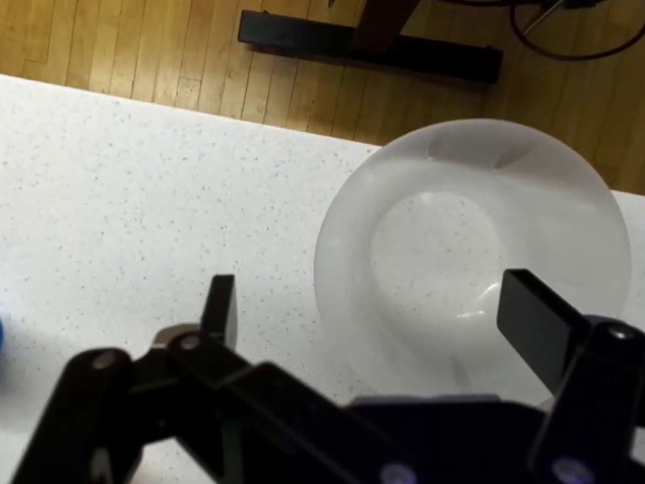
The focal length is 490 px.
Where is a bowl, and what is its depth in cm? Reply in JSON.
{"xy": [476, 200], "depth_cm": 39.8}
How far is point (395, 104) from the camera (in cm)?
123.2
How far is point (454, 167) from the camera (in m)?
0.378
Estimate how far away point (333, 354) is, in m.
0.421
